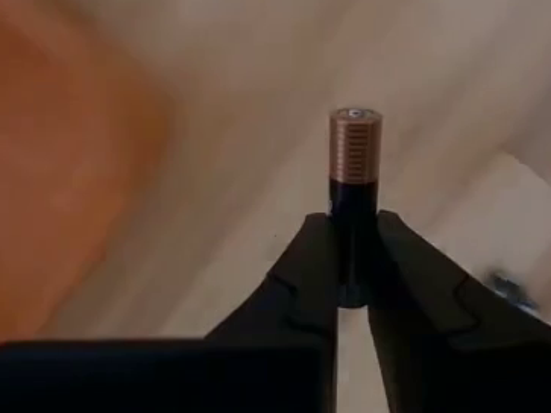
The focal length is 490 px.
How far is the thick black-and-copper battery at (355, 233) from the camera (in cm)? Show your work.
Physical span ≈ 4.2 cm
Opposite edges: (355, 108), (355, 307)
Apparent span = 307 − 108 = 199 px
Depth = focal length × physical span ÷ apparent span = 490 × 4.2 ÷ 199 = 10.3 cm
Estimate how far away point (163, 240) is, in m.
0.233
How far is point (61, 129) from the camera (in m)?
0.233
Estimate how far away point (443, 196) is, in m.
0.210
